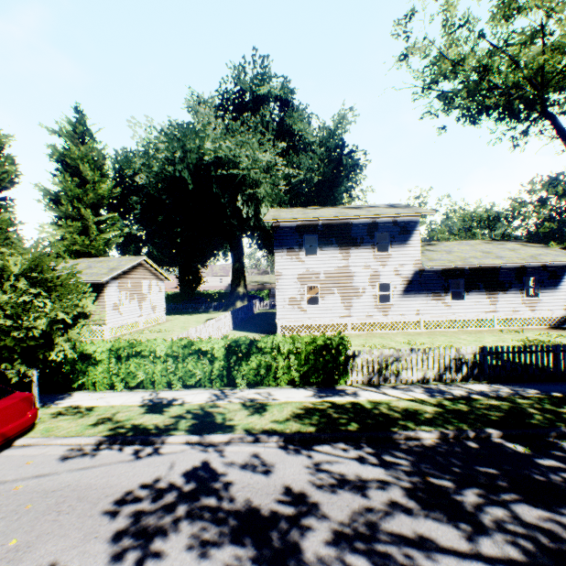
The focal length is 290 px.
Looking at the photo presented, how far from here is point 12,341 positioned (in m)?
7.64

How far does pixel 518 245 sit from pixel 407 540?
25.9 m

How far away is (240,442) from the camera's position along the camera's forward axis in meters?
7.08

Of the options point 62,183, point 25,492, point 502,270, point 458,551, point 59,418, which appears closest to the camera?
point 458,551

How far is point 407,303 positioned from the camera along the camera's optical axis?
2047 cm

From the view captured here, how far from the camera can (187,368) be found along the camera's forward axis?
10444mm

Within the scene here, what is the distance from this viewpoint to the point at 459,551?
4.04 metres

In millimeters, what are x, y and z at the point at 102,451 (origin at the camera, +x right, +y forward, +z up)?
(-4249, 6909, -3969)

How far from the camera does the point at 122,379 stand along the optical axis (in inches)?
442

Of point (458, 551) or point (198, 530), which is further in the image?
point (198, 530)

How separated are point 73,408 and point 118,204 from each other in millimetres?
30208

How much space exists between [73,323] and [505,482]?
11.1m

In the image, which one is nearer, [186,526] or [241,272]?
[186,526]

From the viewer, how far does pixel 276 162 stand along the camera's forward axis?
129 feet

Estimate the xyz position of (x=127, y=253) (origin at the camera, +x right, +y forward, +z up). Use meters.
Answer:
(-33.96, 64.31, 6.56)

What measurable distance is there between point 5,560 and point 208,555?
2886 millimetres

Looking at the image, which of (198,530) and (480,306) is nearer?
(198,530)

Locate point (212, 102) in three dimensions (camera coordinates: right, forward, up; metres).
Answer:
(-8.57, 35.96, 22.20)

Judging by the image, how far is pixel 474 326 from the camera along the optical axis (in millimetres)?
21840

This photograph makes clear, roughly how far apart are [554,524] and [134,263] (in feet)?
90.3

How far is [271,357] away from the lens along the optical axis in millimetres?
10480

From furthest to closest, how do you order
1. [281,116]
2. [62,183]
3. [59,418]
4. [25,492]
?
[281,116]
[62,183]
[59,418]
[25,492]

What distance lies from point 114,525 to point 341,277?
1786cm
